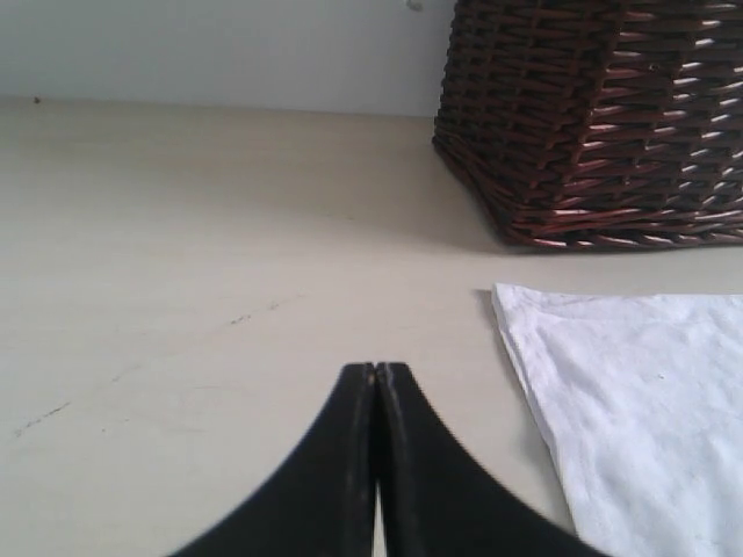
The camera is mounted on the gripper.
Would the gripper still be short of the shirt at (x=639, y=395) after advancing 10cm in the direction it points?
Yes.
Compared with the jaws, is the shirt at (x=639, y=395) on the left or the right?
It's right for the shirt at (x=639, y=395).
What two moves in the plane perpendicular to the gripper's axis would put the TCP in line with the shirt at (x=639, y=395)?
Shift 16.1cm right and 13.1cm down.
